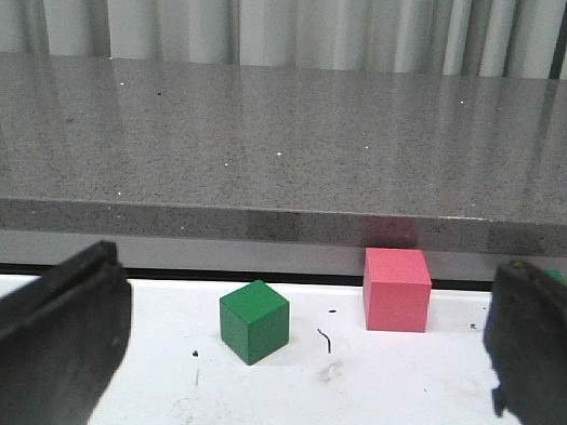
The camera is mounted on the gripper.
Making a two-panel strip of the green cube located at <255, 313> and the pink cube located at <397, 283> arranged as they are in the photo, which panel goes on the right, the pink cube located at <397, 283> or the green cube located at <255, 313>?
the pink cube
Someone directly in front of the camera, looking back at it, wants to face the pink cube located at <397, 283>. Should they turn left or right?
left
